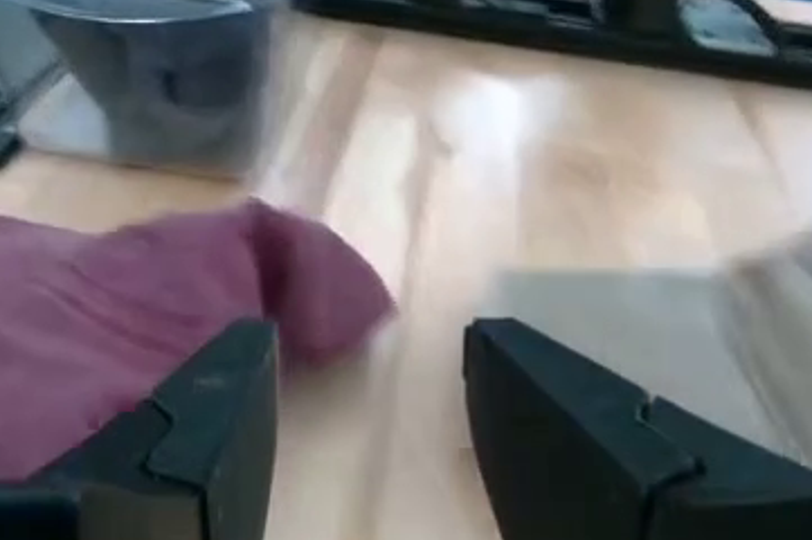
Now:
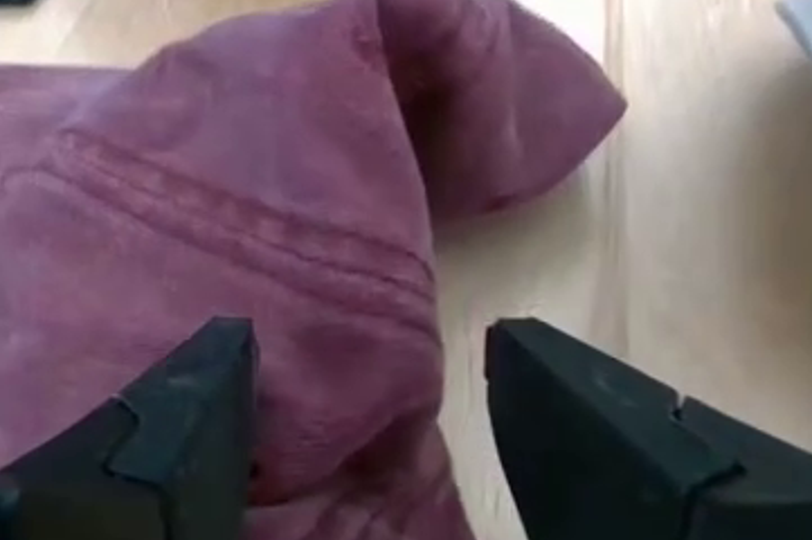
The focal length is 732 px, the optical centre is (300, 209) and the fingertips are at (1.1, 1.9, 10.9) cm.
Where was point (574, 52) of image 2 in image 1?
[369, 271]
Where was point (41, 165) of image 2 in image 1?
[35, 279]
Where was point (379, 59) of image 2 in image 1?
[254, 250]
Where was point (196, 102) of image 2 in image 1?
[141, 256]
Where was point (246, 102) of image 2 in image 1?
[171, 260]
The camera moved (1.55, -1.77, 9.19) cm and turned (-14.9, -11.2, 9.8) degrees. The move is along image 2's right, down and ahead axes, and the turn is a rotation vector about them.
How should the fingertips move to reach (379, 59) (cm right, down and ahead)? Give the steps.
Match in image 1: (254, 250)
Lens distortion: small, but the shift is too small to rely on once the turn is undone
Estimated depth ≈ 12.1 cm
Right of the camera = (x - centre x) × depth / focal length = (379 - 300) × 12.1 / 732 = 1.3 cm
Down from the camera = (y - centre y) × depth / focal length = (59 - 209) × 12.1 / 732 = -2.5 cm
Offset = (right, down, depth) - fingertips = (1.3, -2.5, 12.1) - (1.1, 1.9, 10.9) = (0.2, -4.4, 1.2) cm
Would closing now pinch that exact spot? no
